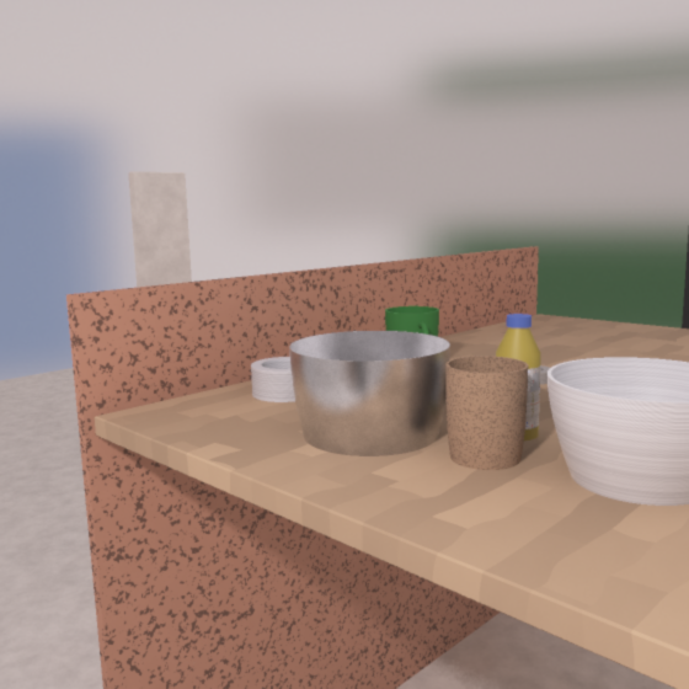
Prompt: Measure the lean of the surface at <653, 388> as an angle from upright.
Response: 11°

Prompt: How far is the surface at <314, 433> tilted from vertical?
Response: 12°

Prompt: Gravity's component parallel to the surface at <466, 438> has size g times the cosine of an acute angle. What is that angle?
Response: 4°

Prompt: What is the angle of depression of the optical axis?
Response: 11°

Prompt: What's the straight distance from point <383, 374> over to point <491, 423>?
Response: 5.2 in

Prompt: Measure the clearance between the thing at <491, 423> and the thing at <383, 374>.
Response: 0.7 in

